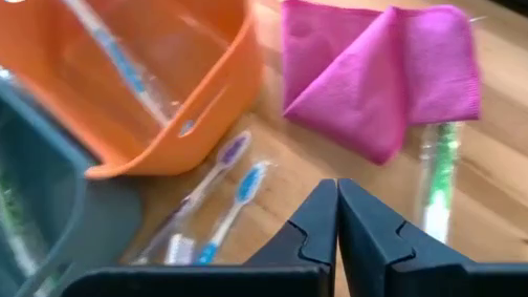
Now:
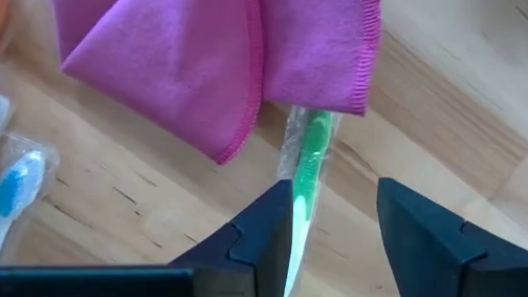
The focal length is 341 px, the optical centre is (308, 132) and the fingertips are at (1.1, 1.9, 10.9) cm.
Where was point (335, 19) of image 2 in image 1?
[450, 69]
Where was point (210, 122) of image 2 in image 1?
[375, 135]
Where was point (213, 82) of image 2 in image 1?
[377, 112]
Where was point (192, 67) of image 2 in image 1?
[365, 102]
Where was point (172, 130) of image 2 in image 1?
[348, 145]
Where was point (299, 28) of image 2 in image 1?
[427, 79]
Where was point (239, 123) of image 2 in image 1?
[393, 138]
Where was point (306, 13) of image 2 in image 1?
[431, 70]
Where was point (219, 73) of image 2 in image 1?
[381, 107]
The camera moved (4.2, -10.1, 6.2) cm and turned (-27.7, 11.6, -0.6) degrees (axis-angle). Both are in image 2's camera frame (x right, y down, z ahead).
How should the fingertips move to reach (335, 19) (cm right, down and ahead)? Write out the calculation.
Same point in image 1: (450, 69)
Lens distortion: small
Corrected for the turn = (450, 69) rotated by (27.7, -11.6, 0.6) degrees = (398, -122)
Parallax in y = -122 - 19 = -141 px
Pixels from centre = -122 - 132 = -254 px
Depth = (focal length · move down - pixels from centre · move ahead) / parallax = (341 · (-10.1) - (-254) · 6.2) / (-141) = (-3444.1 - (-1574.8)) / (-141) = -1869.3 / (-141) = 13.3 cm
Right of the camera = (x - centre x) · depth / focal length = (335 - 308) · 13.3 / 341 = 1.1 cm
Down from the camera = (y - centre y) · depth / focal length = (19 - 132) · 13.3 / 341 = -4.4 cm
Offset = (right, down, depth) - fingertips = (1.1, -4.4, 13.3) - (1.1, 1.9, 10.9) = (0.0, -6.3, 2.4) cm
Is that point where the fingertips would close? no
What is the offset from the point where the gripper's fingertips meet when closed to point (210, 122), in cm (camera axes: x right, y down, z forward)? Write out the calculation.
Same point in image 1: (375, 135)
Lens distortion: small
Corrected for the turn = (375, 135) rotated by (27.7, -11.6, 0.6) degrees = (308, -42)
Parallax in y = -42 - 122 = -164 px
Pixels from centre = -42 - 132 = -174 px
Depth = (focal length · move down - pixels from centre · move ahead) / parallax = (341 · (-10.1) - (-174) · 6.2) / (-164) = (-3444.1 - (-1078.8)) / (-164) = -2365.3 / (-164) = 14.4 cm
Right of the camera = (x - centre x) · depth / focal length = (210 - 308) · 14.4 / 341 = -4.1 cm
Down from the camera = (y - centre y) · depth / focal length = (122 - 132) · 14.4 / 341 = -0.4 cm
Offset = (right, down, depth) - fingertips = (-4.1, -0.4, 14.4) - (1.1, 1.9, 10.9) = (-5.2, -2.3, 3.5) cm
Is that point where the fingertips would close? no
